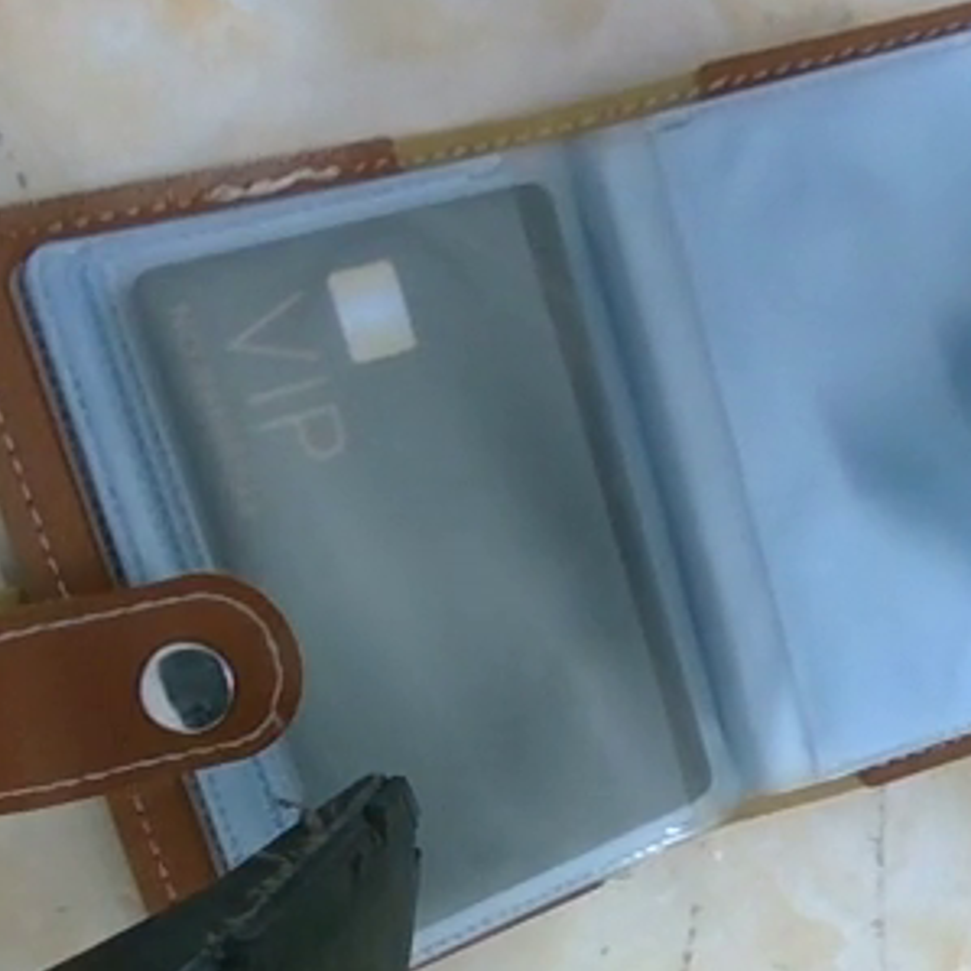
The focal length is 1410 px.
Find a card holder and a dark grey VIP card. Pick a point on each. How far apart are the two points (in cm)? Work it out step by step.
Card holder: at (566, 391), depth ≈ 18.1 cm
Dark grey VIP card: at (375, 371), depth ≈ 16.9 cm
Offset across the image ≈ 2.2 cm
Depth offset = 18.1 - 16.9 = 1.2 cm
Total distance = sqrt(offset across the image^2 + depth offset^2) = sqrt(2.2^2 + 1.2^2) = 2.5 cm
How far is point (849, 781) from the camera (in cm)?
22.3
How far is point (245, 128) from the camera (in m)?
0.172
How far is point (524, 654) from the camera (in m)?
0.181
